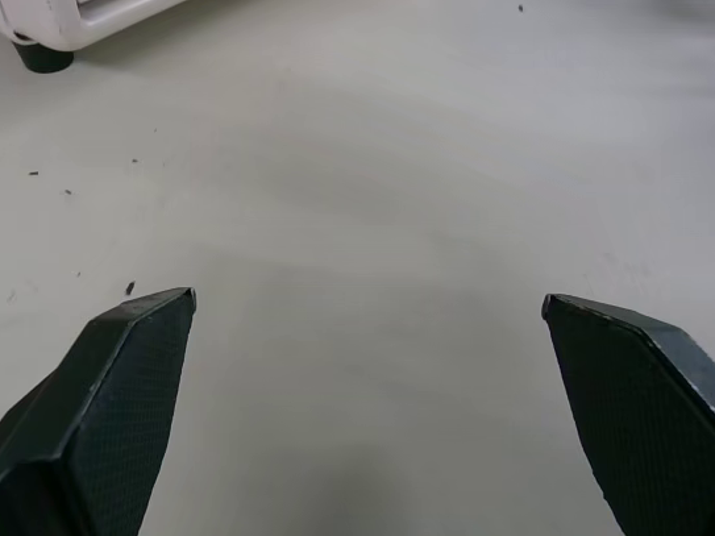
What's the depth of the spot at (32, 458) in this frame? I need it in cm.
5.3 cm.
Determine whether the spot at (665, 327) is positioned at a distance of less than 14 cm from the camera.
Yes.
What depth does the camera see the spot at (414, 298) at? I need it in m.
0.143 m.
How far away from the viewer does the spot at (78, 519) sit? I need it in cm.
5.8 cm.
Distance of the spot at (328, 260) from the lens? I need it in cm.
15.0 cm.
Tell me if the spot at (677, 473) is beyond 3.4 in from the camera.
No.
